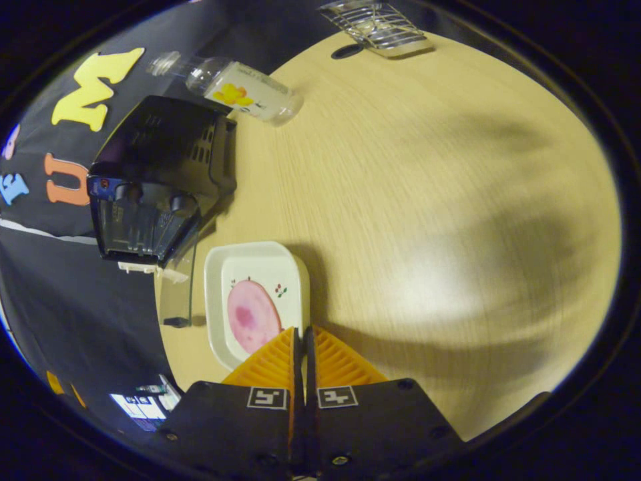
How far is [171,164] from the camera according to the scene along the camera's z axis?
196 mm

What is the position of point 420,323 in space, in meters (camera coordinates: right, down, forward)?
(0.064, 0.058, 0.114)

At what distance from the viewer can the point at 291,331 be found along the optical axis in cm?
13.4

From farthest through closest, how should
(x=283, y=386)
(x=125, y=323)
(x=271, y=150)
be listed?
(x=125, y=323) > (x=271, y=150) > (x=283, y=386)

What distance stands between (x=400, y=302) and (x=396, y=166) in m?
0.105

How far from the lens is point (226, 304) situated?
0.702 ft

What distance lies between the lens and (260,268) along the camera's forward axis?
7.45 inches

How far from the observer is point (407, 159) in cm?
13.5

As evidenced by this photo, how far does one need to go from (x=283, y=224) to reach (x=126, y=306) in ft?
3.544

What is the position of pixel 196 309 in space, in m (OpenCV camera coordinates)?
(-0.221, 0.142, 0.320)

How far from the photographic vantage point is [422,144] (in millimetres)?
128

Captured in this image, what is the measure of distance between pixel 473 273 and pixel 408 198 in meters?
0.069

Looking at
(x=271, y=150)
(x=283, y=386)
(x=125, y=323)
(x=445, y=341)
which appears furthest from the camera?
(x=125, y=323)

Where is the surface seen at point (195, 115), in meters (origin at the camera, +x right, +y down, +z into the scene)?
(-0.206, -0.251, 0.261)

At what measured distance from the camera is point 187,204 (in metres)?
0.218

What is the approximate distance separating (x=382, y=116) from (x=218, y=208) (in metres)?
0.267

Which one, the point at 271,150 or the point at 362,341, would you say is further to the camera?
the point at 271,150

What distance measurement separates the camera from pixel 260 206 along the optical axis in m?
0.231

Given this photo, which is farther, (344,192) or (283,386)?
(344,192)

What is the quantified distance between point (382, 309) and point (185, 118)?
1.290 feet

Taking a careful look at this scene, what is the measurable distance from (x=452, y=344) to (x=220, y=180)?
1.001 ft

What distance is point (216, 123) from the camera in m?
0.290

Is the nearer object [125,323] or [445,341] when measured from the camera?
[445,341]
